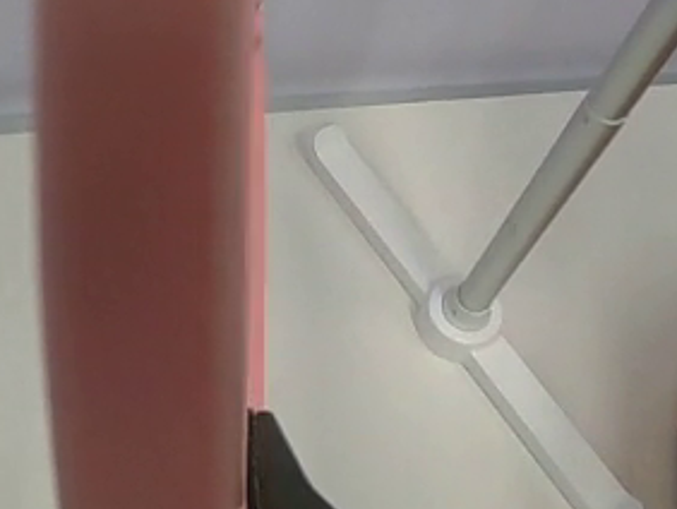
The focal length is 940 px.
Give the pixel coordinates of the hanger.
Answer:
(152, 205)

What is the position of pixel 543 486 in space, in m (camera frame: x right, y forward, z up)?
(0.139, 0.650, -0.159)

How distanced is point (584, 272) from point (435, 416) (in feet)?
0.607

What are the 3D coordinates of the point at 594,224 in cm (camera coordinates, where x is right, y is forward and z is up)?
(20.4, 78.2, 2.3)

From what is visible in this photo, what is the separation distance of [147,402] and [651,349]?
711 millimetres

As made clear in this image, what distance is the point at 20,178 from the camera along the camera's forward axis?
2.247ft

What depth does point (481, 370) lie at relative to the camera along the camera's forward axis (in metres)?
0.667

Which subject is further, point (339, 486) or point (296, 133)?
point (296, 133)

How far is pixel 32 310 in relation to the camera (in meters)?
0.631

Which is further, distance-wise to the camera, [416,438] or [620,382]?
[620,382]

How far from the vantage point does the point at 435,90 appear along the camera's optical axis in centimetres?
83.0

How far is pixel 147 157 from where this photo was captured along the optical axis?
62 mm

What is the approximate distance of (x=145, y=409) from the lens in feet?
0.219

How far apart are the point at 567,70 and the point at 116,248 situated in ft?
2.793

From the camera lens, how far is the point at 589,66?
2.861ft

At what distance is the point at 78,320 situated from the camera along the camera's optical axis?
65 millimetres

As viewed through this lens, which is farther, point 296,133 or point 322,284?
point 296,133

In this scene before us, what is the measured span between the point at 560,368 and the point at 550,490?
9.6 cm
